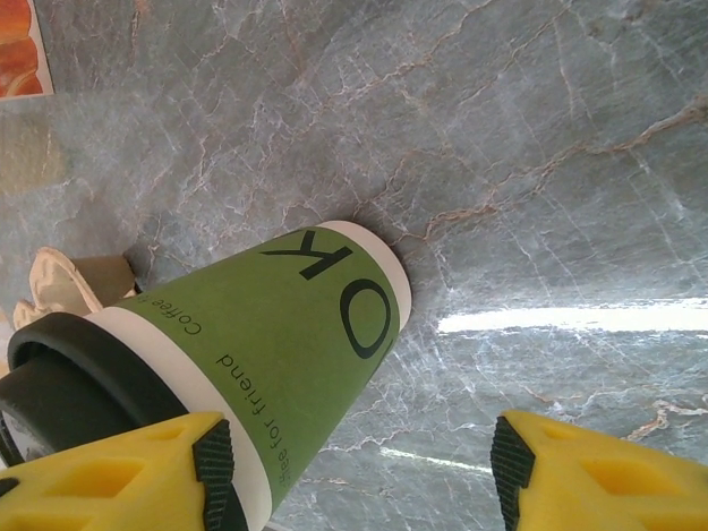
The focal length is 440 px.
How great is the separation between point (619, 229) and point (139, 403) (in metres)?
0.139

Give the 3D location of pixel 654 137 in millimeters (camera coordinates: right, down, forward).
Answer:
(82, -35, 118)

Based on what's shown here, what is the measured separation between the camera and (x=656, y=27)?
0.109 meters

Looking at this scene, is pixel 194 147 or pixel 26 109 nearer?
pixel 194 147

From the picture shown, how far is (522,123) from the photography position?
0.446ft

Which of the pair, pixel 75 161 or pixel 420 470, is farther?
pixel 75 161

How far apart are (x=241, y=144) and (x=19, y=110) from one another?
236 millimetres

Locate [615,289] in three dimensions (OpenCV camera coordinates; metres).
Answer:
(0.084, 0.008, 0.140)

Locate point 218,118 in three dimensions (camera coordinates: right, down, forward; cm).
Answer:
(-6.5, -7.1, 21.2)

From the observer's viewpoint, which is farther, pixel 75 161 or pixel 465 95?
pixel 75 161

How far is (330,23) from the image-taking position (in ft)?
0.523

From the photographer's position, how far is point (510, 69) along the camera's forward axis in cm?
13.2

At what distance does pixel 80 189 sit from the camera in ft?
1.056

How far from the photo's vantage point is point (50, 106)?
299 mm

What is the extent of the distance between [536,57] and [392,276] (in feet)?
0.287

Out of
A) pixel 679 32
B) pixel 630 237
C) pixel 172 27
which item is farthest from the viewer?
pixel 172 27

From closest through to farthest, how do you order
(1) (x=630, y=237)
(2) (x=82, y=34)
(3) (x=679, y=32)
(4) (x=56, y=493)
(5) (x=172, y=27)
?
(4) (x=56, y=493), (3) (x=679, y=32), (1) (x=630, y=237), (5) (x=172, y=27), (2) (x=82, y=34)

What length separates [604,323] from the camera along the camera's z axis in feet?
0.479

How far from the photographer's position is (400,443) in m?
0.230

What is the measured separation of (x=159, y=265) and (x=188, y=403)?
0.219 meters

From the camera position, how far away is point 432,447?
0.218 meters

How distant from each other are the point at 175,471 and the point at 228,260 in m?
0.084

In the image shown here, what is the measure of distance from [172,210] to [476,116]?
192 millimetres
